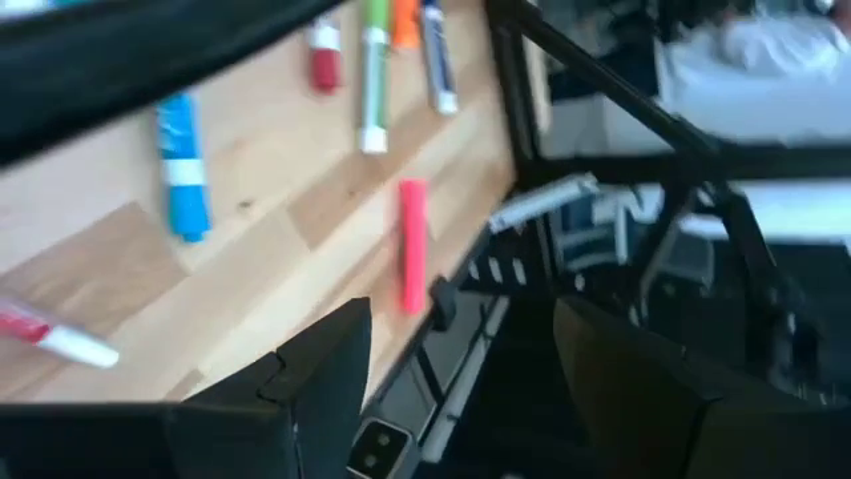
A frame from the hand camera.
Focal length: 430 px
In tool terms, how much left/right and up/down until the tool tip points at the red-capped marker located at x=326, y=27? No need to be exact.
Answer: You'd go 3 inches left and 4 inches up.
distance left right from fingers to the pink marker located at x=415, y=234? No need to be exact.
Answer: It's 1 inch left.
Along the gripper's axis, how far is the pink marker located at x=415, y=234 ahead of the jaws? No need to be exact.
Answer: About 10 inches.
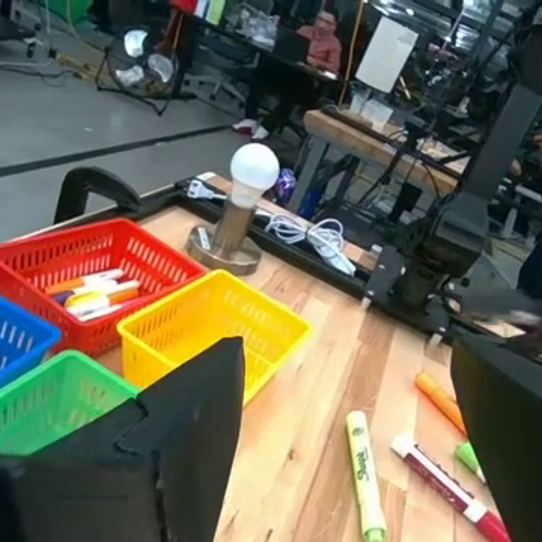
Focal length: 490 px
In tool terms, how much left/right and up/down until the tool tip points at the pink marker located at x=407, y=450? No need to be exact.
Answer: You'd go 3 inches right and 10 inches down.
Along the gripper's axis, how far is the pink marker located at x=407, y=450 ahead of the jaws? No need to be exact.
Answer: About 10 inches.
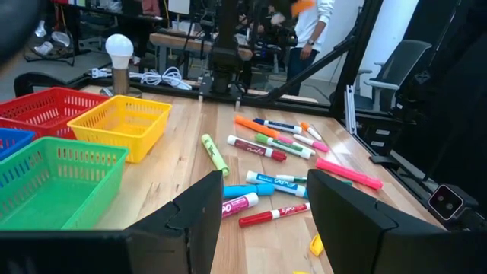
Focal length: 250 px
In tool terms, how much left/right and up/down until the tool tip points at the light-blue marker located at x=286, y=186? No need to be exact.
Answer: You'd go 2 inches right and 6 inches down.
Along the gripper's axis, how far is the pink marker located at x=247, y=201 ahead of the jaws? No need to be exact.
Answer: About 8 inches.
